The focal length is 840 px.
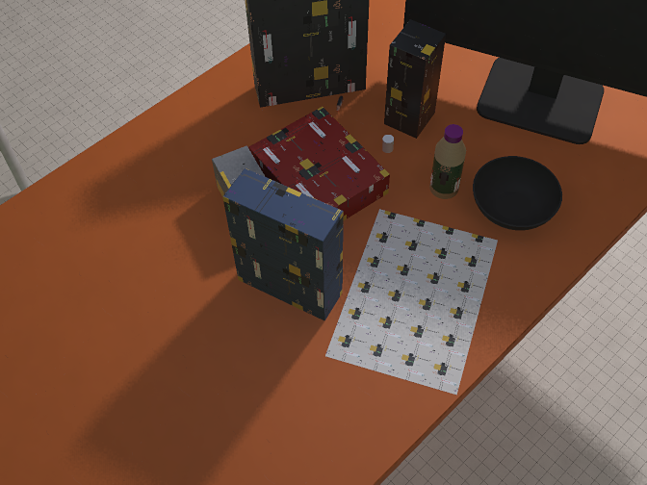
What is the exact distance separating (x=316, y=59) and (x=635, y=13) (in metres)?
0.552

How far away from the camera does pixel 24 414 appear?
49.53 inches

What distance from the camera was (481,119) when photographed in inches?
61.85

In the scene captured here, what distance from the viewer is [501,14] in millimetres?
1467

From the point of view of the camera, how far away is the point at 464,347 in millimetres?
1307

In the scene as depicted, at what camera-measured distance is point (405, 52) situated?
4.575ft

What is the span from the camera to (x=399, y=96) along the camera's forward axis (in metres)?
1.486

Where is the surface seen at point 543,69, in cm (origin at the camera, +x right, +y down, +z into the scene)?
(40.7, -32.0, 154.1)

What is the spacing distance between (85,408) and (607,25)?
3.421 ft

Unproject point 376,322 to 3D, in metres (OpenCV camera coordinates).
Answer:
(0.085, 0.128, 1.334)

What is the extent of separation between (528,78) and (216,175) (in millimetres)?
638

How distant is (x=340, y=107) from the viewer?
1585mm

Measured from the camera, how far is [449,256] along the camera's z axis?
4.599ft

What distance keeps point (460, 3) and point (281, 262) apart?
1.942 ft

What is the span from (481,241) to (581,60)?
0.379 metres

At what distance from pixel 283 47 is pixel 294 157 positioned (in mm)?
199

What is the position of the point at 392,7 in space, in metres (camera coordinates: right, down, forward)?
(0.144, -0.491, 1.747)

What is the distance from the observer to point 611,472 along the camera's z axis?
182.7 centimetres
